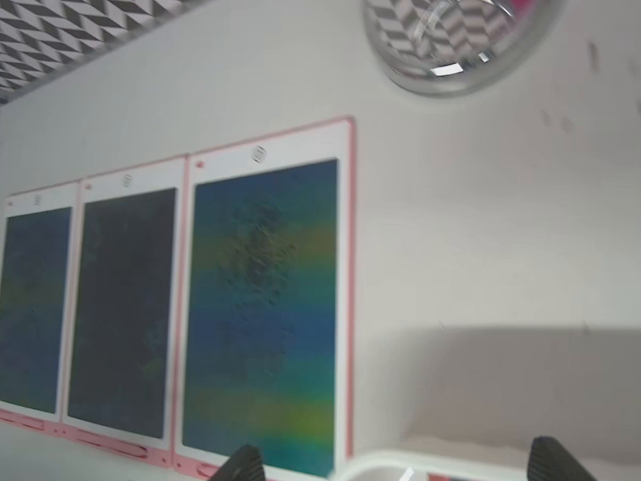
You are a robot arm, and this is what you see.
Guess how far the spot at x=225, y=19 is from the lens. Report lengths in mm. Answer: 374 millimetres
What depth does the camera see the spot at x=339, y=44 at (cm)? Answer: 29.2 centimetres
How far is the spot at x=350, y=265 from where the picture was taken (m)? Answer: 0.256 metres
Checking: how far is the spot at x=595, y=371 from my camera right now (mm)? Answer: 172 millimetres
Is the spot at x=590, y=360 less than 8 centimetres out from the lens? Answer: no
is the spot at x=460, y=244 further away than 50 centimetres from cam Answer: no
